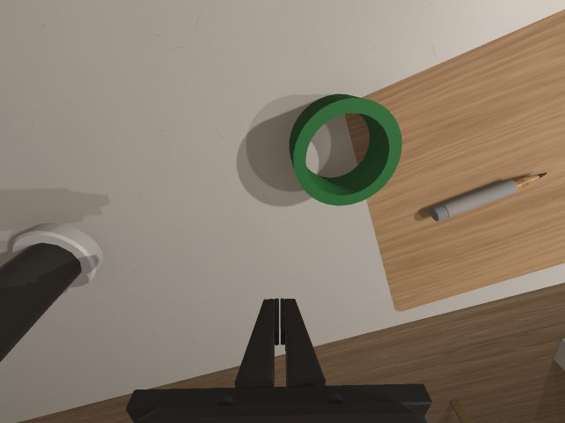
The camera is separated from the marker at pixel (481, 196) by 28 centimetres.
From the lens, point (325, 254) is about 34 centimetres away.
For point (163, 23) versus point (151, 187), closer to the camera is point (163, 23).
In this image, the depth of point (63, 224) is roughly 29 centimetres.
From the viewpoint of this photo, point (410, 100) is 24 centimetres away.
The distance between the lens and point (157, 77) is 22 centimetres.
